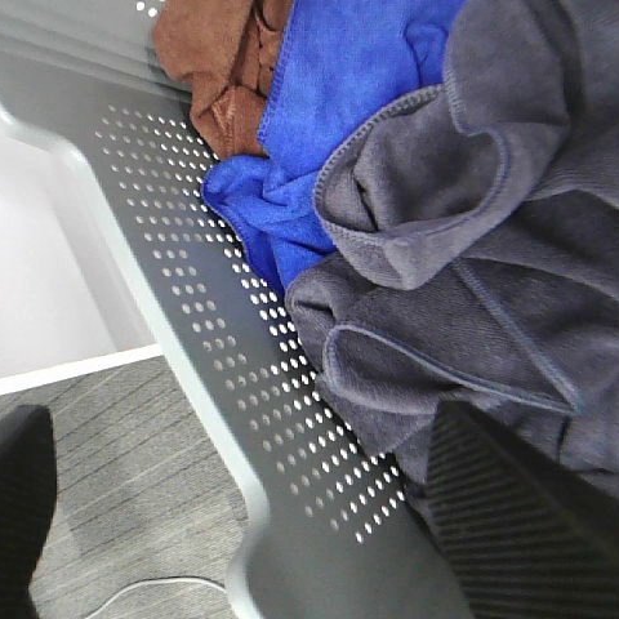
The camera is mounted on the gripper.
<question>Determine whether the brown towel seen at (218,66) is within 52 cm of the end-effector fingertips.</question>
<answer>Yes.</answer>
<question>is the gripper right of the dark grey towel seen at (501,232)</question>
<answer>No.</answer>
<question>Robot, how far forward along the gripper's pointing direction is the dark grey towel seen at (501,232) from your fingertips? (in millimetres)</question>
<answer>About 156 mm.</answer>
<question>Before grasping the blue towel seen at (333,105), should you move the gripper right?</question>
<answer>Yes.</answer>
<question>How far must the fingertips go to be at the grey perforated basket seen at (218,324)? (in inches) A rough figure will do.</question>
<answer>About 7 in.</answer>
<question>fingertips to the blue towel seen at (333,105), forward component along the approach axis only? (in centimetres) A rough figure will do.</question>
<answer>About 25 cm.</answer>
